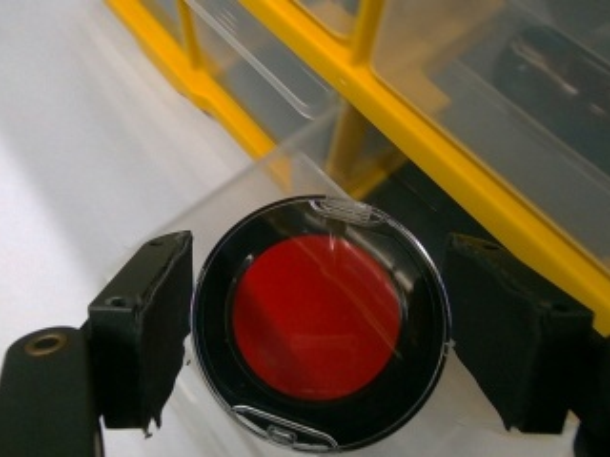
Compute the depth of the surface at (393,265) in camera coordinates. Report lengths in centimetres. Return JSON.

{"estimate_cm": 8.7}

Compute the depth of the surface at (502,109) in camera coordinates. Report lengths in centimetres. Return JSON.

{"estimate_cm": 10.7}

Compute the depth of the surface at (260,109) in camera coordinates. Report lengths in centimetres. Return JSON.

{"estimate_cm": 22.4}

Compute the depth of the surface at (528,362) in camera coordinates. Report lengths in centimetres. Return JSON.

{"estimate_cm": 7.0}

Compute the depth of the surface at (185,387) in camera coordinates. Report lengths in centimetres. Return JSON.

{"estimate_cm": 20.1}

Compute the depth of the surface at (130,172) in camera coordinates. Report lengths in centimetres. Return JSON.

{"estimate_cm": 24.9}

